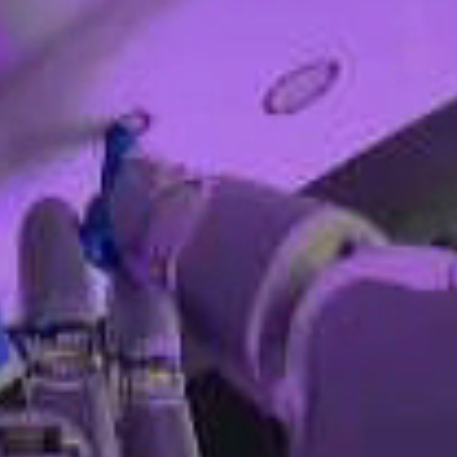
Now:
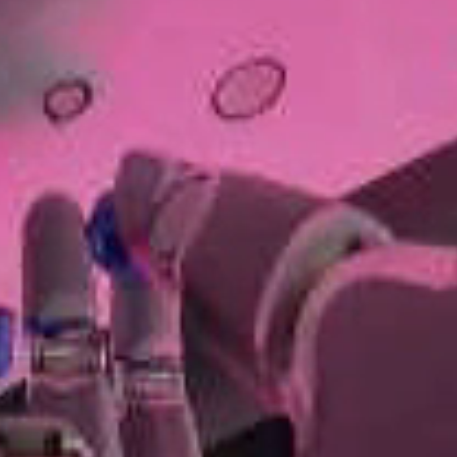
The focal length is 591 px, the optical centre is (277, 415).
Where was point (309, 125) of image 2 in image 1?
[353, 103]
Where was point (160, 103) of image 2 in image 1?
[214, 115]
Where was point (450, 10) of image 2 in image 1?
out of view
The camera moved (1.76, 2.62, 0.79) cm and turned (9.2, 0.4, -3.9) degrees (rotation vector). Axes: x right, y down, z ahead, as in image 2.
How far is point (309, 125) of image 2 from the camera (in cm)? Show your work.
Same point in image 1: (353, 103)
Lens distortion: too large to triangulate
Depth ≈ 19.1 cm
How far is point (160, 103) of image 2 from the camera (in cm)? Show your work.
Same point in image 1: (214, 115)
Lens distortion: too large to triangulate
Depth ≈ 14.7 cm
